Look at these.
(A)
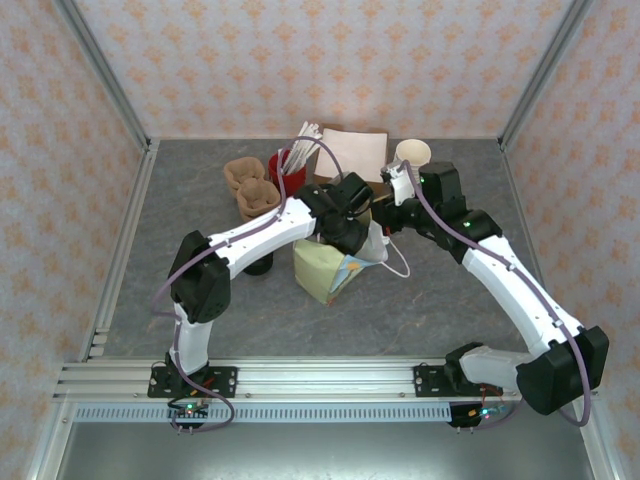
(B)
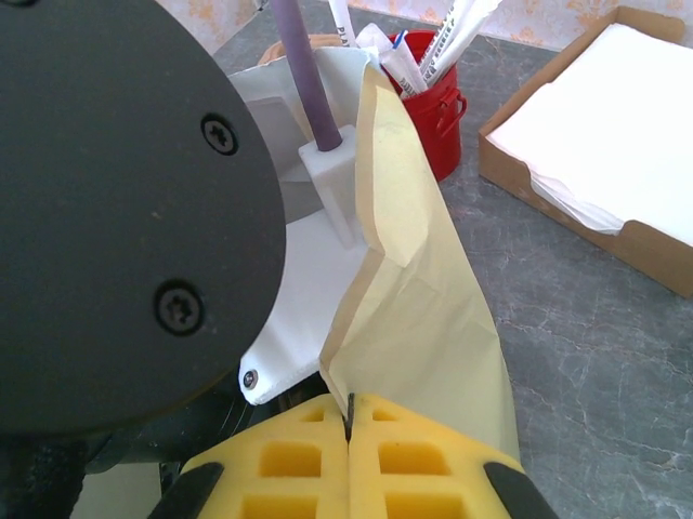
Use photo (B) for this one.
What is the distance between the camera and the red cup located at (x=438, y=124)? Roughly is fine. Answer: 37 cm
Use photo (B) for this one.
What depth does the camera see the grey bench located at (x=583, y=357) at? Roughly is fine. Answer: 32 cm
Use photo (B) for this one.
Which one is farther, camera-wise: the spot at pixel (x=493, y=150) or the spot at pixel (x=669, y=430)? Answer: the spot at pixel (x=493, y=150)
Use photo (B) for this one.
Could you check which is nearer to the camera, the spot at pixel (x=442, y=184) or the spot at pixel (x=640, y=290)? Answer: the spot at pixel (x=640, y=290)
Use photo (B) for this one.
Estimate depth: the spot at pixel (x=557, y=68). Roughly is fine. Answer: 41 cm
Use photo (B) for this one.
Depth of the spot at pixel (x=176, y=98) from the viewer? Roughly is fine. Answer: 6 cm
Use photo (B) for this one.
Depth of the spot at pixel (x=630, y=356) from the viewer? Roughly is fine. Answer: 31 cm
